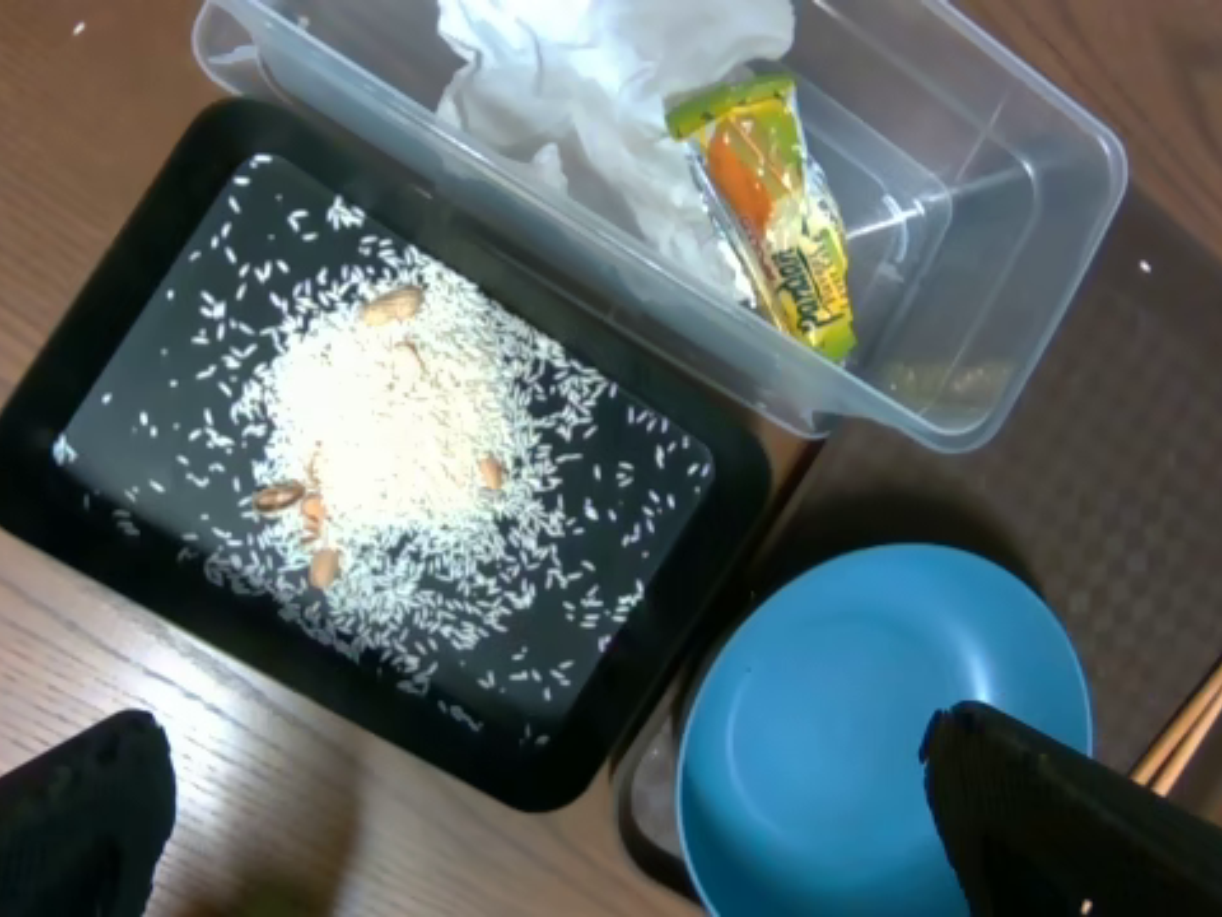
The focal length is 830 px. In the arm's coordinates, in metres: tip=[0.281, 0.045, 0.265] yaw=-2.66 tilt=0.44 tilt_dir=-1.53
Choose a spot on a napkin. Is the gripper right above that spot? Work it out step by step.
Napkin: at (589, 64)
Spot straight below the gripper: (417, 501)
Error right in the picture ≈ 0.067 m
Error up in the picture ≈ 0.180 m
Picture right, in the arm's axes = (cos(yaw), sin(yaw)) = (cos(-2.66), sin(-2.66)) = (-0.886, -0.463)
Picture up, in the arm's axes = (-sin(yaw), cos(yaw)) = (0.463, -0.886)
Move = error right × picture right + error up × picture up = 0.067 × (-0.886, -0.463) + 0.180 × (0.463, -0.886) = (0.024, -0.191) m
Goal = tip + move = (0.281, 0.045) + (0.024, -0.191) = (0.305, -0.146) m
Length of the move = √(0.024² + (-0.191)²) = 0.193 m
Lined up (within 0.02 m)? 0.193 ≥ 0.02, so no
